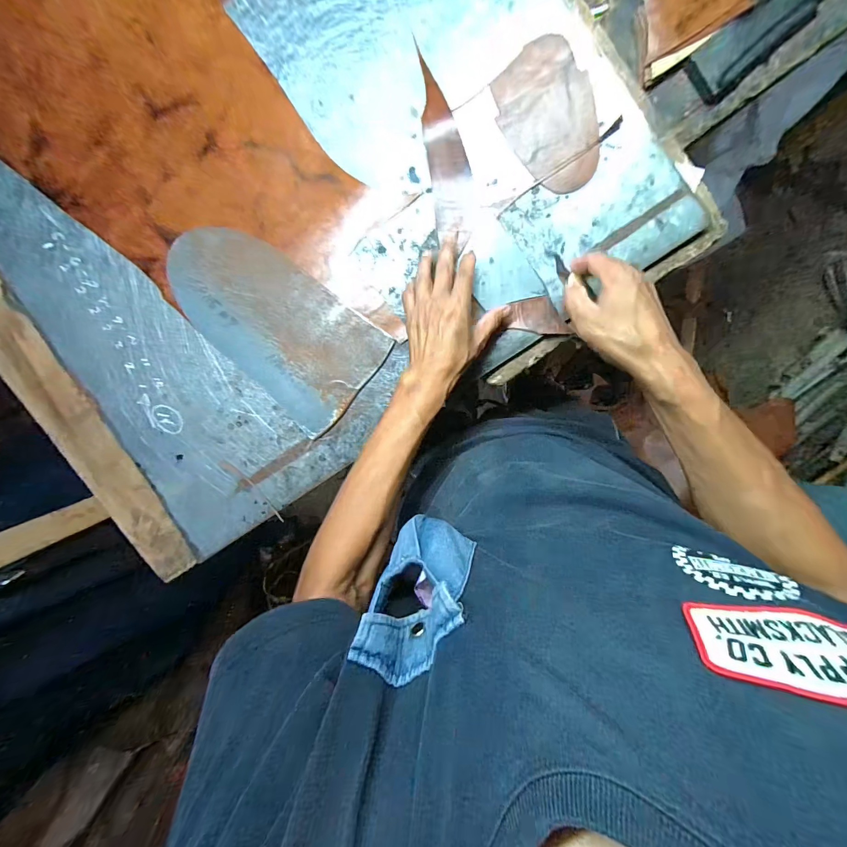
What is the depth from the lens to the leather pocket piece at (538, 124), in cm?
41.9
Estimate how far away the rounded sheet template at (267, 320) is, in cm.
47.1
